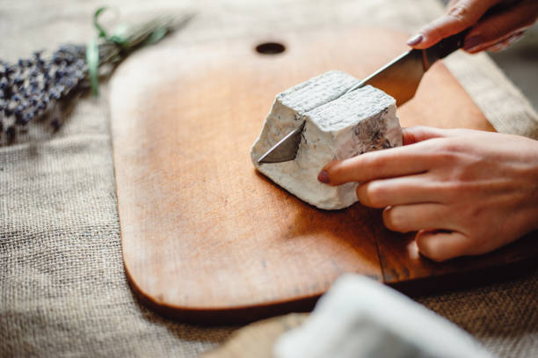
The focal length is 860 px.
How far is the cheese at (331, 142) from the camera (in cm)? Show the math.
Endpoints: (370, 85), (297, 198)
Actual size ~ 8.6 cm
Apparent size = sqrt((370 - 297)**2 + (198 - 85)**2) = 135 px
Distance from the camera = focal length * actual size / apparent size = 860 * 8.6 / 135 = 54.8 cm
